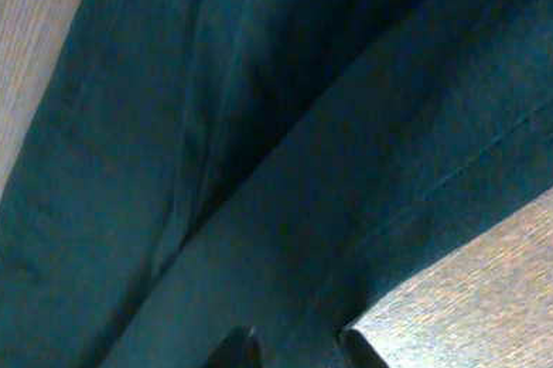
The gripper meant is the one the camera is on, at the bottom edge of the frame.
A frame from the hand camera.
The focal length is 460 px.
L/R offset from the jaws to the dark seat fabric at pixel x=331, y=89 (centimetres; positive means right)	1.2
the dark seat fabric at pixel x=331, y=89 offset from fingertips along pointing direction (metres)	0.079
